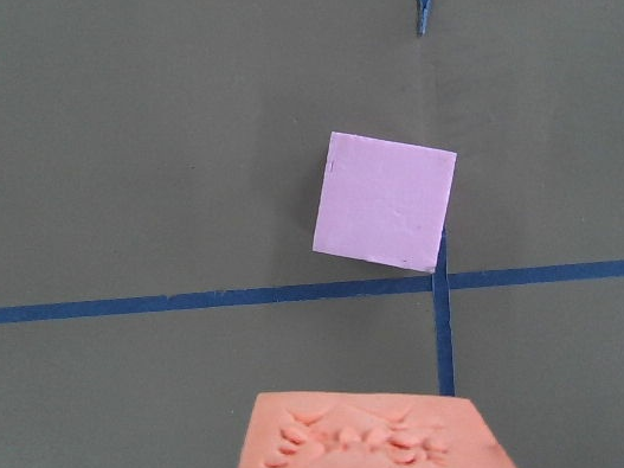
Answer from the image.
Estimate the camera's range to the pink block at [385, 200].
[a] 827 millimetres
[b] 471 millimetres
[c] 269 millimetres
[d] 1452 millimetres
c
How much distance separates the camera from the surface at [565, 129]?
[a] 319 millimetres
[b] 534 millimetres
a
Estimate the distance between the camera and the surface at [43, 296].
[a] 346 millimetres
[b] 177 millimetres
a
